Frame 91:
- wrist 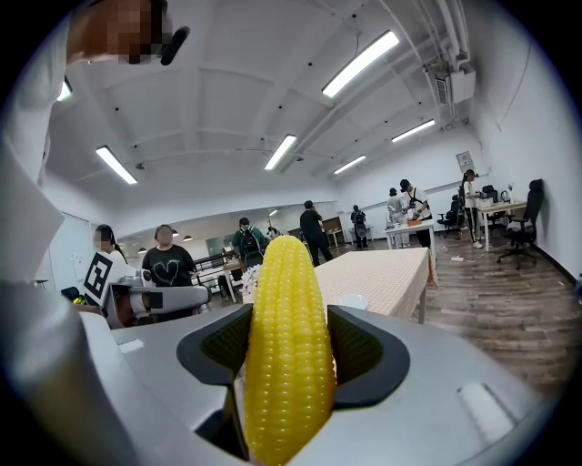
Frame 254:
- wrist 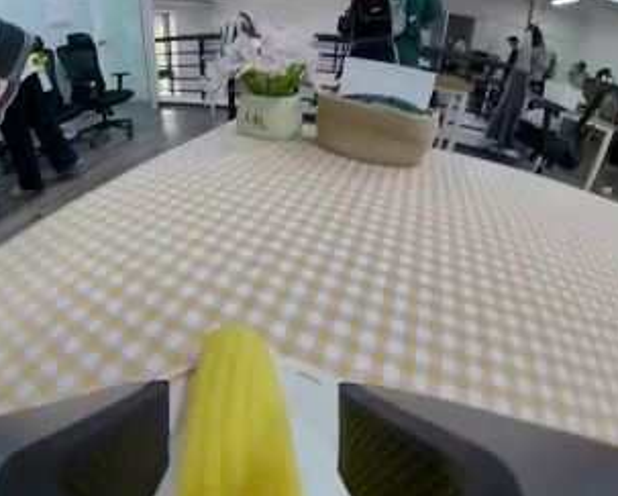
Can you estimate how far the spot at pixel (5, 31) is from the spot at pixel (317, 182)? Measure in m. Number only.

0.37

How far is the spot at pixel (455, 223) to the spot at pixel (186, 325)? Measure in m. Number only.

0.32

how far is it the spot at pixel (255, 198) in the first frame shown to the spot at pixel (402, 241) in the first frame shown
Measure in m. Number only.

4.40

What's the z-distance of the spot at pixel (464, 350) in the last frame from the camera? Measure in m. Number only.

0.22

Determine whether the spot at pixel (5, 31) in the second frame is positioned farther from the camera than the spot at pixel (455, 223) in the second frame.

no

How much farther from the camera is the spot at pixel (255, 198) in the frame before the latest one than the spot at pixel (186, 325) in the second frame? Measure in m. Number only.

3.90

